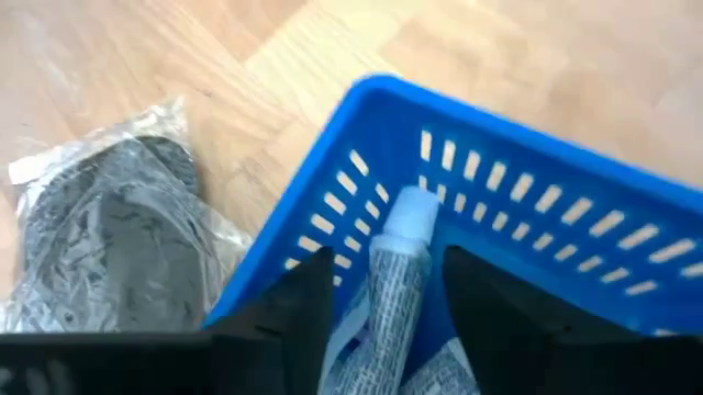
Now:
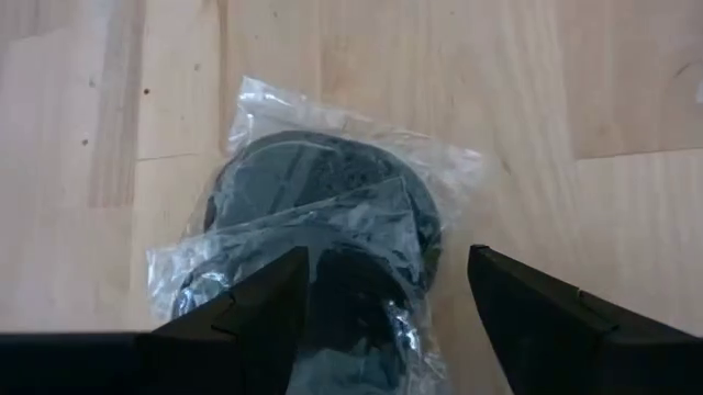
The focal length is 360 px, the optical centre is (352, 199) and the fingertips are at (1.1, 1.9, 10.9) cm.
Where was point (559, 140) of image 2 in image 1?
[226, 59]
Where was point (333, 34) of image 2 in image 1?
[69, 109]
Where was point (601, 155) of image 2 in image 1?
[252, 52]
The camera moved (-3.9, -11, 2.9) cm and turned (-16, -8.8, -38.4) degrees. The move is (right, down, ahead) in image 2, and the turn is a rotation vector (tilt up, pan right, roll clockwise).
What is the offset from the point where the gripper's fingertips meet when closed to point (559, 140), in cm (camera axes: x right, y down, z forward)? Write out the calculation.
Match in image 1: (226, 59)
Lens distortion: small
With the camera's turn undone = (226, 59) rotated by (16, 8.8, 38.4) degrees = (431, -104)
Parallax in y = -104 - 140 = -244 px
Pixels from centre = -104 - 199 = -303 px
Depth = (focal length × move down - pixels from centre × move ahead) / parallax = (360 × (-11) - (-303) × 2.9) / (-244) = (-3960 - (-878.7)) / (-244) = -3081.3 / (-244) = 12.6 cm
Right of the camera = (x - centre x) × depth / focal length = (559 - 352) × 12.6 / 360 = 7.2 cm
Down from the camera = (y - centre y) × depth / focal length = (140 - 199) × 12.6 / 360 = -2.1 cm
Offset = (right, down, depth) - fingertips = (7.2, -2.1, 12.6) - (1.1, 1.9, 10.9) = (6.1, -4.0, 1.7) cm
If I closed now, would that point be between the fingertips? no
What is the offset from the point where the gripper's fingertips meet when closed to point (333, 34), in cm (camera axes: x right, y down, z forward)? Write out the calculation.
Match in image 1: (69, 109)
Lens distortion: small
With the camera's turn undone = (69, 109) rotated by (16, 8.8, 38.4) degrees = (261, -150)
Parallax in y = -150 - 34 = -184 px
Pixels from centre = -150 - 199 = -349 px
Depth = (focal length × move down - pixels from centre × move ahead) / parallax = (360 × (-11) - (-349) × 2.9) / (-184) = (-3960 - (-1012.1)) / (-184) = -2947.9 / (-184) = 16.0 cm
Right of the camera = (x - centre x) × depth / focal length = (333 - 352) × 16.0 / 360 = -0.8 cm
Down from the camera = (y - centre y) × depth / focal length = (34 - 199) × 16.0 / 360 = -7.3 cm
Offset = (right, down, depth) - fingertips = (-0.8, -7.3, 16.0) - (1.1, 1.9, 10.9) = (-1.9, -9.2, 5.1) cm
If I closed now, would that point be between the fingertips? no
